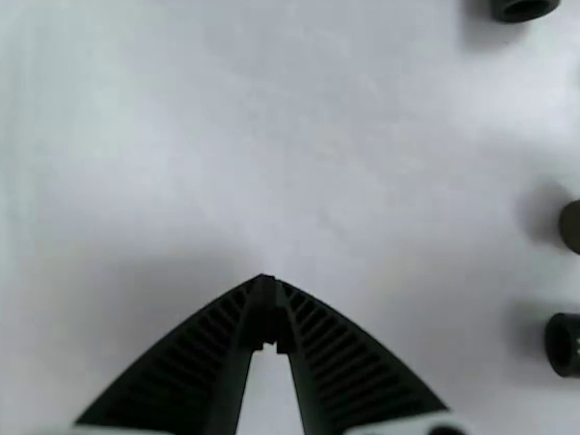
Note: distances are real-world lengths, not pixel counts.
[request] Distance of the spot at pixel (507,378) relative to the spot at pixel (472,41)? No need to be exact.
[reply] 4 inches
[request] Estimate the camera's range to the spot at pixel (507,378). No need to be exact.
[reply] I'd estimate 5 inches.
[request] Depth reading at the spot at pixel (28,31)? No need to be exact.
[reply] Approximately 6 inches.
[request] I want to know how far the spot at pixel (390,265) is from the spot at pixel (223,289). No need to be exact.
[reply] Close to 2 inches.
